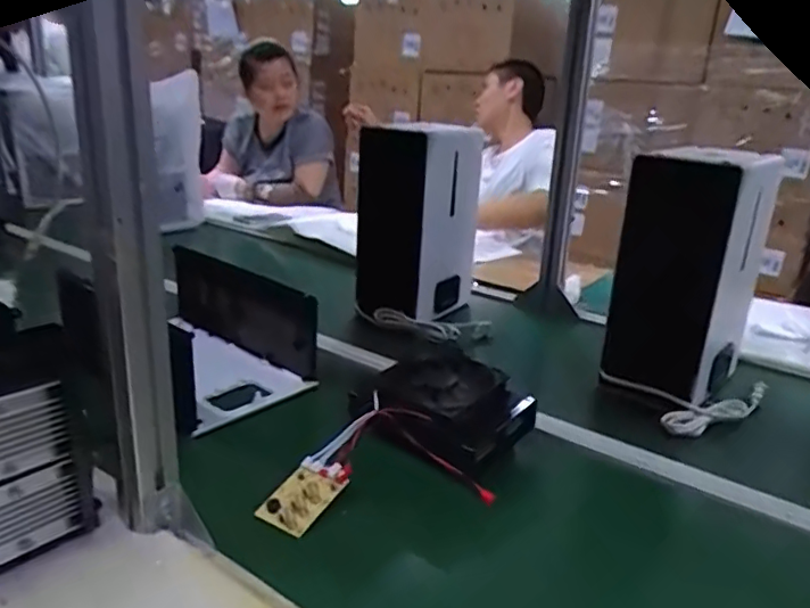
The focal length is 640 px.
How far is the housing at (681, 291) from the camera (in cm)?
90.9
